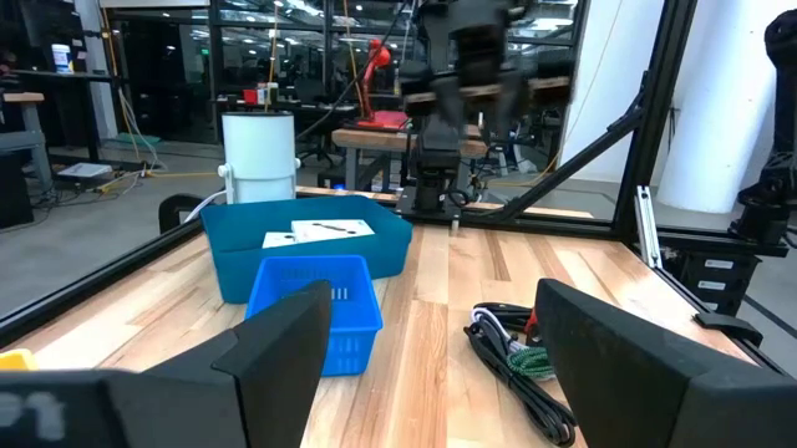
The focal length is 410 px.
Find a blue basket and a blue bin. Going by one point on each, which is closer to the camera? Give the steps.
Blue basket: at (287, 273), depth ≈ 45.4 cm
Blue bin: at (239, 223), depth ≈ 60.1 cm
Compare the depths: 45.4 < 60.1
Closer to the camera: blue basket
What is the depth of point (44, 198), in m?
3.25
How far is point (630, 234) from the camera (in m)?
0.74
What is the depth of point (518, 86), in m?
0.41
